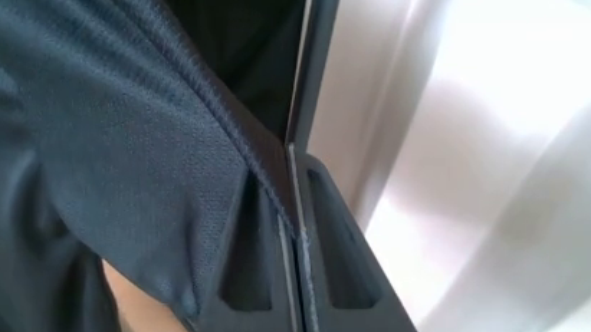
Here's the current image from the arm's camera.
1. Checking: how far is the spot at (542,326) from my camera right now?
Approximately 553 millimetres.
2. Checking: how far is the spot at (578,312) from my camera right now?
Approximately 509 millimetres.
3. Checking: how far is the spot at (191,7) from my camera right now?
Approximately 562 millimetres.
